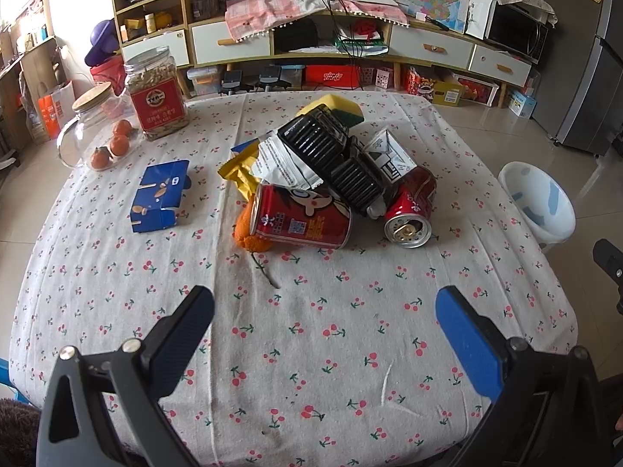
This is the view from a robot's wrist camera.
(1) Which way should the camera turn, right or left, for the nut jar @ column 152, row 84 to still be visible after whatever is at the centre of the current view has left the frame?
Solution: left
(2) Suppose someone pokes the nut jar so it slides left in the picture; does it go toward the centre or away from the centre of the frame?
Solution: away from the centre
